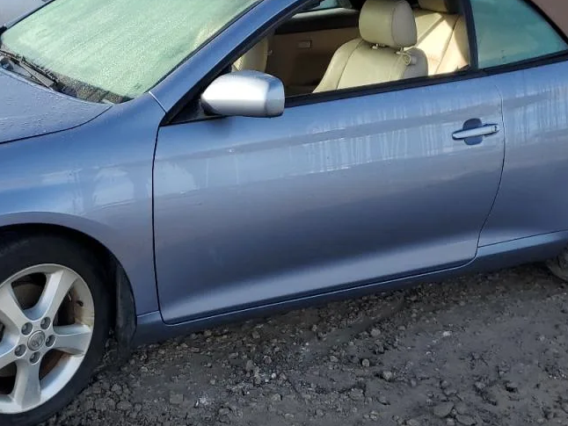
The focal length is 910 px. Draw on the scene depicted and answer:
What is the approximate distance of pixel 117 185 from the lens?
9.45 ft

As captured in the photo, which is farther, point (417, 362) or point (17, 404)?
point (417, 362)

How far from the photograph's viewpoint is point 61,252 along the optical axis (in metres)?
2.85

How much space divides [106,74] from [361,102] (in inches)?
37.0

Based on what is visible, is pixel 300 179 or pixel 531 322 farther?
pixel 531 322

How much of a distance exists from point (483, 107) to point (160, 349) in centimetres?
158

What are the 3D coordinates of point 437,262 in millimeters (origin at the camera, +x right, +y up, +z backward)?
(611, -199, -3752)

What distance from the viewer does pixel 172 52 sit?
3250mm

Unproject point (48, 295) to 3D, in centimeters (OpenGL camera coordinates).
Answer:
(-76, -27, -289)

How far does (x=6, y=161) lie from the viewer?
273 cm

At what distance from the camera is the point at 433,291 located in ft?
14.3

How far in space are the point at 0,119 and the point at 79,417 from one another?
3.50ft

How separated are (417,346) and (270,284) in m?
0.85

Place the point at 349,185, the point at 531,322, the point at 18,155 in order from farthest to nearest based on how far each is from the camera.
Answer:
the point at 531,322 > the point at 349,185 > the point at 18,155

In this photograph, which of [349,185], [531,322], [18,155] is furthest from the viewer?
[531,322]

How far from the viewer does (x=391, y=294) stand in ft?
14.0

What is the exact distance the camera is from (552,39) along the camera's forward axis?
4014 millimetres

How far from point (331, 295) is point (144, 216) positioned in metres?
0.90

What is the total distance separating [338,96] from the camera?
11.1 feet

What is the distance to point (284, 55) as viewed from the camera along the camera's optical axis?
4.35 meters

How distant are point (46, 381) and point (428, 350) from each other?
1618mm

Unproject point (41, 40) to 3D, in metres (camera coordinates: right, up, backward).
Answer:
(-1.02, 0.73, -3.81)

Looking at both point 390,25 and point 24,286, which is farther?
point 390,25
